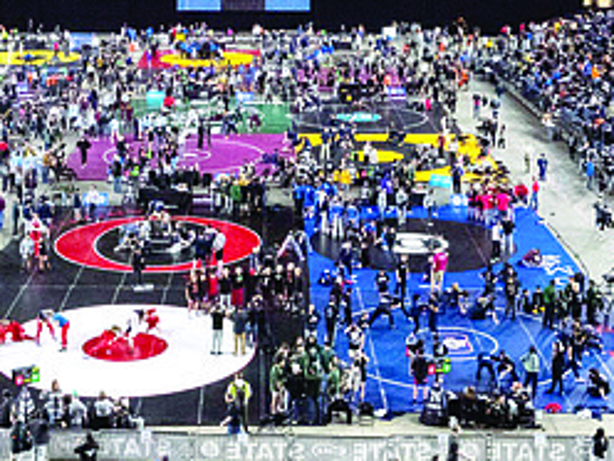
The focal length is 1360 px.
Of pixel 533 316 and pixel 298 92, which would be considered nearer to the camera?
pixel 533 316

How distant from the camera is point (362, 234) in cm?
3530

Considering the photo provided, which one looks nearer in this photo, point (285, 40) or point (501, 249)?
point (501, 249)

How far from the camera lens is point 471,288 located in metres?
32.5

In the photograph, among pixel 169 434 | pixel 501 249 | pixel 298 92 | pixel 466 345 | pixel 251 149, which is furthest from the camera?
pixel 298 92

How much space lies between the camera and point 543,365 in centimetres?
2774

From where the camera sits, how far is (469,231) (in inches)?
1491

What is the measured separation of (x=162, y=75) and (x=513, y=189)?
2549cm

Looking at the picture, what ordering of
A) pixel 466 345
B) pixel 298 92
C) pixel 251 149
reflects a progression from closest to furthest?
pixel 466 345 < pixel 251 149 < pixel 298 92

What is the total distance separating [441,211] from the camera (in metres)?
39.8

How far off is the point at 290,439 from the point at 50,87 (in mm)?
37400

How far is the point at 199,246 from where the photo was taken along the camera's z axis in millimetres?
34057

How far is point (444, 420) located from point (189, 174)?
17.6 m

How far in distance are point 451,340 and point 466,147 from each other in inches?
723

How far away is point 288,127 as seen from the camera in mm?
51691

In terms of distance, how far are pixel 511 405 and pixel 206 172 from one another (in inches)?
824

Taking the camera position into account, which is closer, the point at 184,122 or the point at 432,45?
the point at 184,122

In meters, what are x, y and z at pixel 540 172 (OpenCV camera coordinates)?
(6.99, -1.80, 42.29)

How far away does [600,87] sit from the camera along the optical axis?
5196cm

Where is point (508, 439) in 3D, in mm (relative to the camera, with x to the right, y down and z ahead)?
(3147, 3285, 22480)

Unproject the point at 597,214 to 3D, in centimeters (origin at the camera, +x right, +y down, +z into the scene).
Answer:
(753, -47, 3693)

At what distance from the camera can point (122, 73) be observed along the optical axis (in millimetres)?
60216

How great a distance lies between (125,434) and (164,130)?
90.3ft
